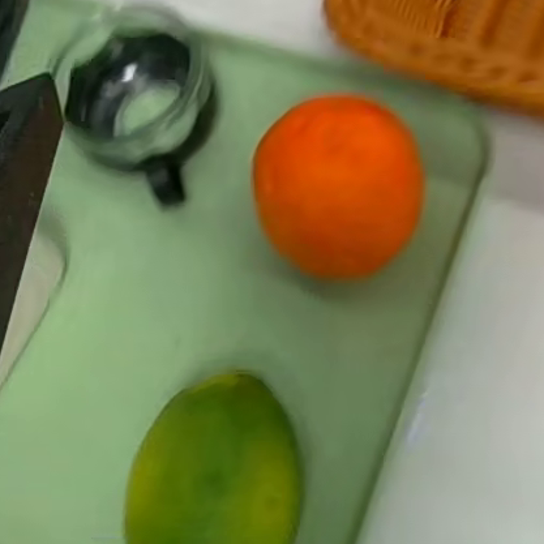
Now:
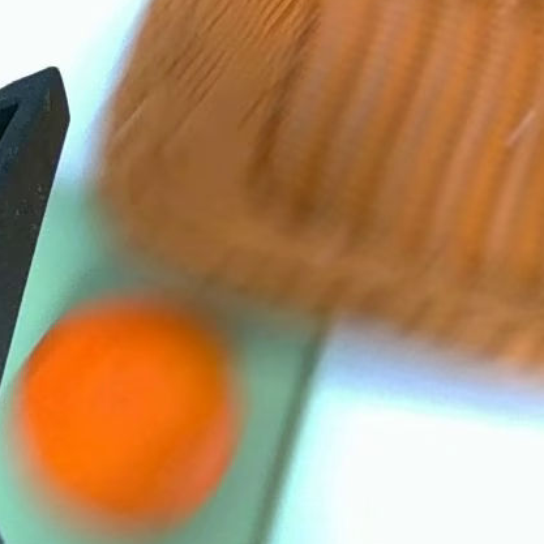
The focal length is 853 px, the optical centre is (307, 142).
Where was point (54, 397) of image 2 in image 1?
[286, 149]
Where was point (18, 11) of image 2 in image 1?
out of view
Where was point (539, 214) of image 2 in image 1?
out of view
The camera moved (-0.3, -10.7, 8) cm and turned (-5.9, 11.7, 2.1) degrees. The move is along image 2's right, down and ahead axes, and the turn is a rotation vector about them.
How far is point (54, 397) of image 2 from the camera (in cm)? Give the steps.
Match in image 1: (286, 149)
Lens distortion: small
Without the rotation = (286, 149) rotated by (5.9, -11.7, -2.1) degrees = (106, 64)
Disparity in y = 64 - 397 = -333 px
Pixels from centre = 64 - 142 = -78 px
Depth = (focal length · move down - pixels from centre · move ahead) / disparity = (853 · (-10.7) - (-78) · 8) / (-333) = (-9127.1 - (-624)) / (-333) = -8503.1 / (-333) = 25.5 cm
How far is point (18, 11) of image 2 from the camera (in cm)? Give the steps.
Match in image 1: out of view, so can't triangulate
Depth by eye ≈ 38.9 cm
